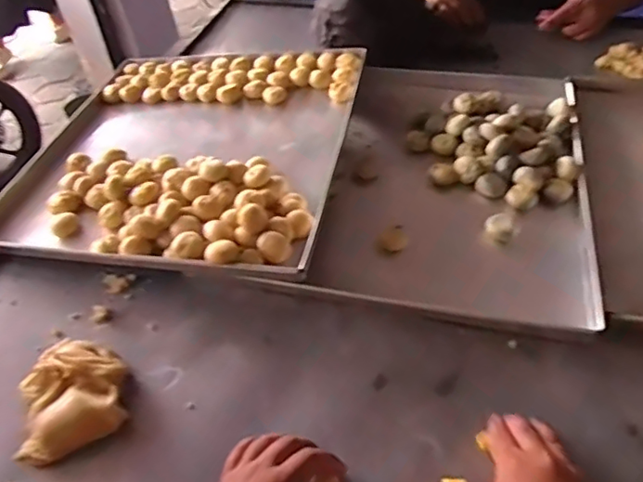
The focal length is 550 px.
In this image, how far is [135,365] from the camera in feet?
2.15

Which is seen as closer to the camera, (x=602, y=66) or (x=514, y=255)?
(x=514, y=255)

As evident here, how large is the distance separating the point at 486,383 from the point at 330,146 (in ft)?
1.22

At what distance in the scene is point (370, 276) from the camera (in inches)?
28.57

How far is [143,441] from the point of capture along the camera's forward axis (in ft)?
1.97

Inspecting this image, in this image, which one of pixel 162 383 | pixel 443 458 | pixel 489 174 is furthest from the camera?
pixel 489 174

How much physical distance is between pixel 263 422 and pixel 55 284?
0.35 meters

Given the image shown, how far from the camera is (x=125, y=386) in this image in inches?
24.96

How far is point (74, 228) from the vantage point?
77.2cm

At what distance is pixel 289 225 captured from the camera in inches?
27.56

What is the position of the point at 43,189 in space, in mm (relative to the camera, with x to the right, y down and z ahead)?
(-440, -82, 850)

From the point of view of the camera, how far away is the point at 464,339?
2.109 feet

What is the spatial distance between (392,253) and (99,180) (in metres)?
0.46

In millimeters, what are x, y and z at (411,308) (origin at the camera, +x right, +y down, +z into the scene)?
(106, 77, 669)

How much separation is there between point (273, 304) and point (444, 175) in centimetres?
31.6

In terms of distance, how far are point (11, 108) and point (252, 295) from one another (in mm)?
1831

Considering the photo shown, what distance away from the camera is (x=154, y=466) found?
22.89 inches

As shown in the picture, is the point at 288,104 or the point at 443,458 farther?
the point at 288,104

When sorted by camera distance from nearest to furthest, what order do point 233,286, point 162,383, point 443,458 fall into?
point 443,458 < point 162,383 < point 233,286

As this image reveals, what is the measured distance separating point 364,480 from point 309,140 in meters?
0.46

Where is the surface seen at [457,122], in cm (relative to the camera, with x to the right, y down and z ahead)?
(21.6, -19.0, 85.4)

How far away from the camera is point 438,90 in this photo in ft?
3.11

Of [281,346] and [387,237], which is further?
[387,237]
